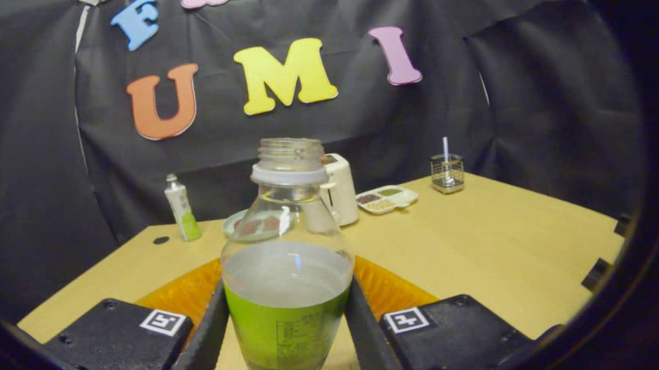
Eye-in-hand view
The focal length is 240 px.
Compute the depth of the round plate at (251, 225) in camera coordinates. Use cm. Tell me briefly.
The distance between the lens and the round plate at (251, 225) is 10.1cm.
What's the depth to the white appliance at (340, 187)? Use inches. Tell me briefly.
Relative to the camera, the white appliance at (340, 187) sits at a depth of 20.1in.
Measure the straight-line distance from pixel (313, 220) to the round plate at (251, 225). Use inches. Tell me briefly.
Pixel (313, 220) and the round plate at (251, 225) sit about 1.1in from each other.
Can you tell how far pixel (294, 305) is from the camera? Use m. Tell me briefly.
Pixel (294, 305) sits 0.087m from the camera.
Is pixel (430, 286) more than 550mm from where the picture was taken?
No.
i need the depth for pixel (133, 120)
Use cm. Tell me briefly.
The depth of pixel (133, 120) is 65.2cm.
